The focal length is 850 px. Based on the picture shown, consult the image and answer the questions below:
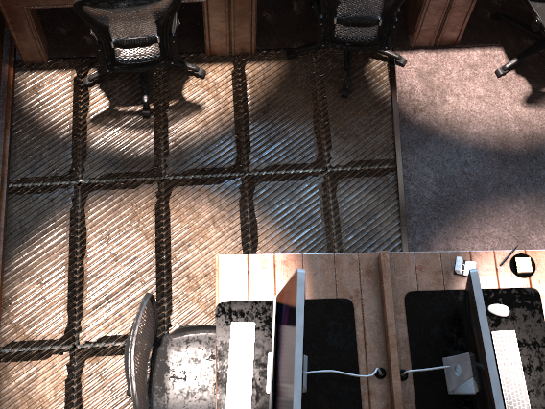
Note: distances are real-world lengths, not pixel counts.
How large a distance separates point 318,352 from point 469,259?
93 centimetres

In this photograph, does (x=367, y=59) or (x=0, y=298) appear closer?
(x=0, y=298)

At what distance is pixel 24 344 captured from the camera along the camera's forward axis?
485 centimetres

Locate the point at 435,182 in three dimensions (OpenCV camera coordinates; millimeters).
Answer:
(1016, -135, 5328)

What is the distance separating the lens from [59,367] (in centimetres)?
481

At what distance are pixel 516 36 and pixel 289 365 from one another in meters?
3.21

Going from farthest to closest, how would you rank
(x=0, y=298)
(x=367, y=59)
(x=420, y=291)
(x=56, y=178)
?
1. (x=367, y=59)
2. (x=56, y=178)
3. (x=0, y=298)
4. (x=420, y=291)

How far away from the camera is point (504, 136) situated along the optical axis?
547 cm

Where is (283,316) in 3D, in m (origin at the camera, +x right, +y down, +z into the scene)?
(0.05, 0.51, 3.88)

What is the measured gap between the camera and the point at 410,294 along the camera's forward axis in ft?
14.0

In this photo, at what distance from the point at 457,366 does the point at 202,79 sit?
2549 mm

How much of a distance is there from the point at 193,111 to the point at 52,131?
2.96 ft

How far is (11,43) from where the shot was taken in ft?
18.2

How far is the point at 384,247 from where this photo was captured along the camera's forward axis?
5157 millimetres

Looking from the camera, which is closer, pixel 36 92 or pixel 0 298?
pixel 0 298

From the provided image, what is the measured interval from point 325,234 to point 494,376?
181cm

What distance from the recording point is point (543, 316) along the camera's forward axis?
4246 mm

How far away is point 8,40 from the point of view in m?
5.53

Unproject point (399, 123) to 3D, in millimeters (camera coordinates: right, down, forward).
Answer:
(818, -522, 5481)

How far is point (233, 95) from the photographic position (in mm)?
5539

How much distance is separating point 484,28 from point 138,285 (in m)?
2.90

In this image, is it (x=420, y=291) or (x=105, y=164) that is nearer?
(x=420, y=291)

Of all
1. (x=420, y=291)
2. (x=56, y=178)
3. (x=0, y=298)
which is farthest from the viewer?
(x=56, y=178)
